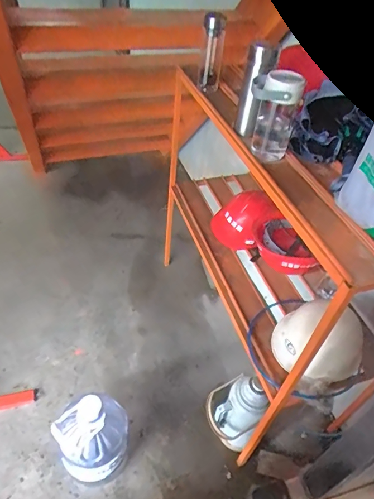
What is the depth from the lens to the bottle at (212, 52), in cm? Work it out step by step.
Edges: (215, 11), (206, 92)
Real span across the line of sight ≈ 23.9 cm
Span in pixels = √((215 − 206)² + (92 − 11)²) = 81 px
Focal length ≈ 370 px
Distance from the camera = focal length × real span / span in pixels = 370 × 23.9 / 81 = 109.2 cm
